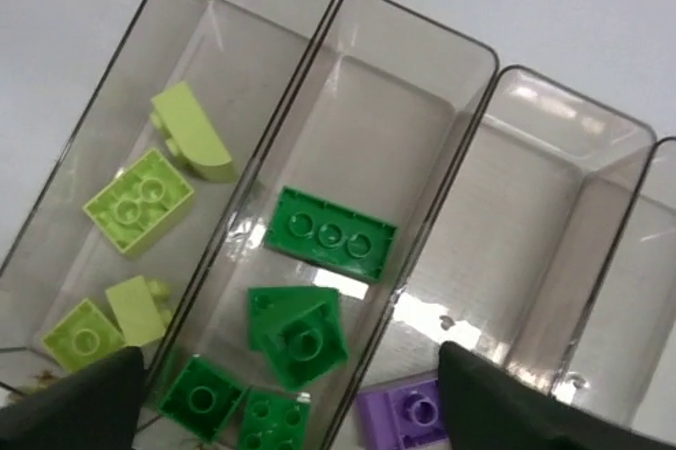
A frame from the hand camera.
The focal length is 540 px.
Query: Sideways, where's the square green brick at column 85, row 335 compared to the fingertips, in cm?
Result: I'd say 10.4 cm left.
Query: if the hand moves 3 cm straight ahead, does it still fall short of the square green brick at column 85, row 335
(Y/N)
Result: Y.
